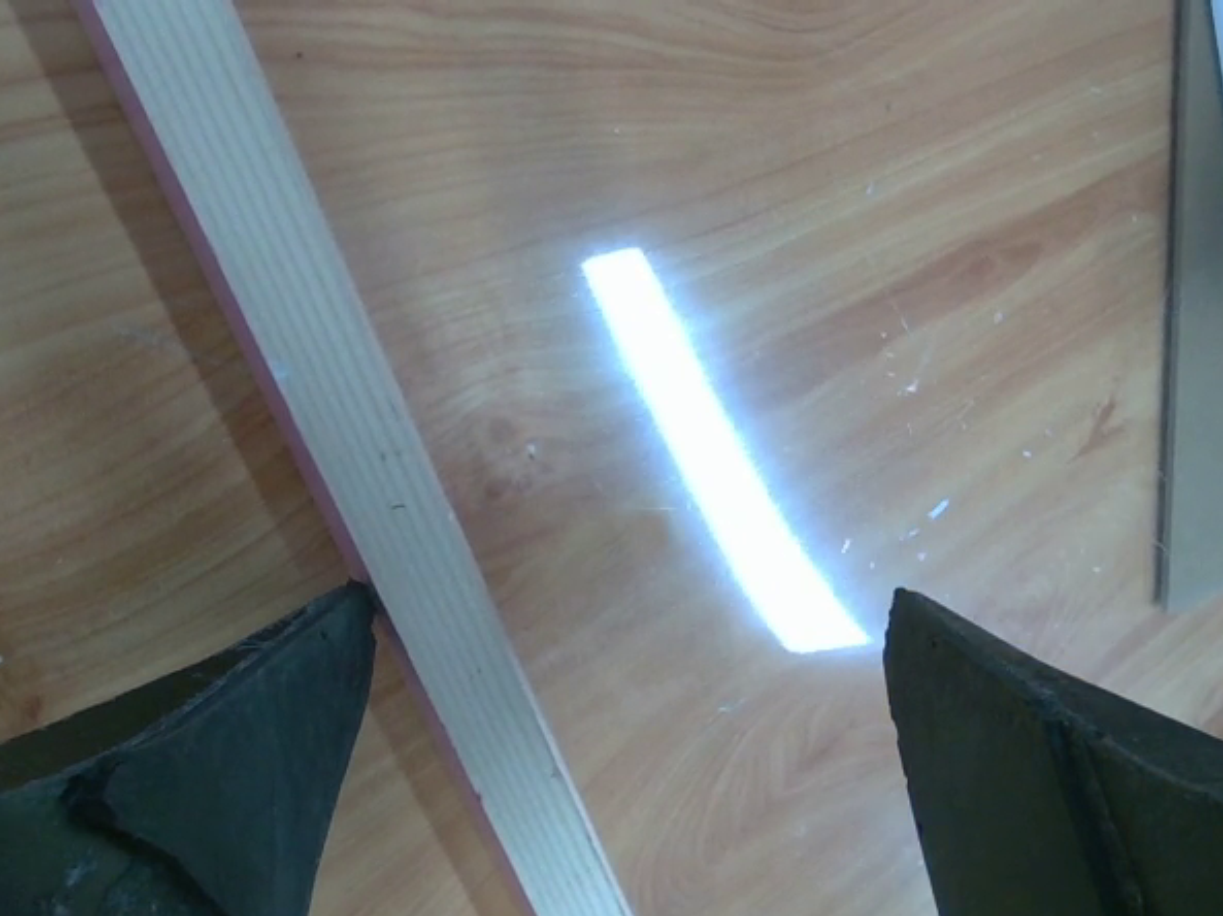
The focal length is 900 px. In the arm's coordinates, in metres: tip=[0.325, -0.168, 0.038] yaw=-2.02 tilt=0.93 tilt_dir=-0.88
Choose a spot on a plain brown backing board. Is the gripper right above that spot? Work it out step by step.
Plain brown backing board: at (1221, 547)
Spot straight below the gripper: (545, 579)
Error right in the picture ≈ 0.261 m
Error up in the picture ≈ -0.007 m (measured in the arm's xy plane; from this camera angle, the point appears above the landing spot)
Picture right, in the arm's axes = (cos(yaw), sin(yaw)) = (cos(-2.02), sin(-2.02)) = (-0.434, -0.901)
Picture up, in the arm's axes = (-sin(yaw), cos(yaw)) = (0.901, -0.434)
Move = error right × picture right + error up × picture up = 0.261 × (-0.434, -0.901) + (-0.007) × (0.901, -0.434) = (-0.120, -0.232) m
Target = tip + move = (0.325, -0.168) + (-0.120, -0.232) = (0.205, -0.400) m
Length of the move = √((-0.120)² + (-0.232)²) = 0.261 m
Lined up (within 0.02 m)? 0.261 ≥ 0.02, so no
